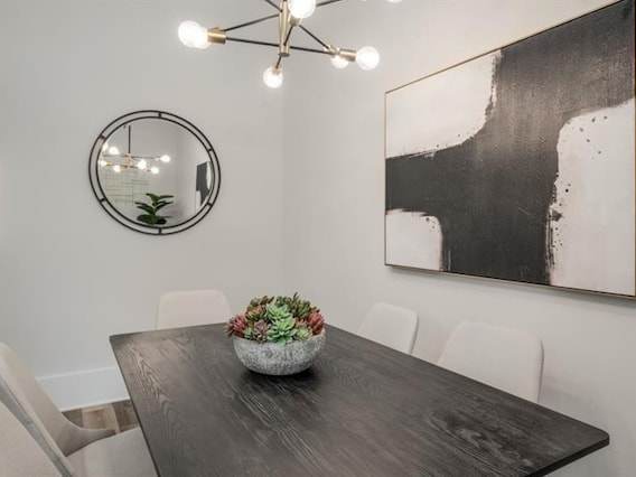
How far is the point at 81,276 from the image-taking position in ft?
9.69

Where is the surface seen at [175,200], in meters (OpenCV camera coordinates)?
(-1.09, -0.29, 3.26)

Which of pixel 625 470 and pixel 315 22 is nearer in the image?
pixel 625 470

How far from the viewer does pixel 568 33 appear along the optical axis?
1.59 m

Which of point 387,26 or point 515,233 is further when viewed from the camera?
point 387,26

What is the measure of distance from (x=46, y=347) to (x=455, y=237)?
2713 mm

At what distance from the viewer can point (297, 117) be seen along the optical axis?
345cm

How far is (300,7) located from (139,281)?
246 cm

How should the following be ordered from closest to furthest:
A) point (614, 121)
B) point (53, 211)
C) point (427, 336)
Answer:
point (614, 121) → point (427, 336) → point (53, 211)

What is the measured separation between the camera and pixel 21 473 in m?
0.86

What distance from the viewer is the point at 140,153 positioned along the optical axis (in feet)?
10.3

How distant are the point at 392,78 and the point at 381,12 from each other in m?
0.44

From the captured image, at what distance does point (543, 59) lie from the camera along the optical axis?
5.46 feet

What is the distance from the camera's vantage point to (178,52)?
3.21 meters

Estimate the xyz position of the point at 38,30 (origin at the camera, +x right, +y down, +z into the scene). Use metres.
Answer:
(-1.82, -1.35, 2.80)

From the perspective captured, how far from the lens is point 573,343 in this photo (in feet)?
5.33

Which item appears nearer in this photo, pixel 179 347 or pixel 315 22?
pixel 179 347

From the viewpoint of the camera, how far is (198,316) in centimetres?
242

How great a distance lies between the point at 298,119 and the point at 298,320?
2.37 meters

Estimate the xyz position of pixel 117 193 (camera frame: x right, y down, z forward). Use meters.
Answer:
(-1.43, -0.32, 3.05)

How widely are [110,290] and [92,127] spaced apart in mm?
1143

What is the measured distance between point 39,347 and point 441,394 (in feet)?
9.00

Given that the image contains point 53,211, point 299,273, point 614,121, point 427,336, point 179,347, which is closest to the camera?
point 614,121
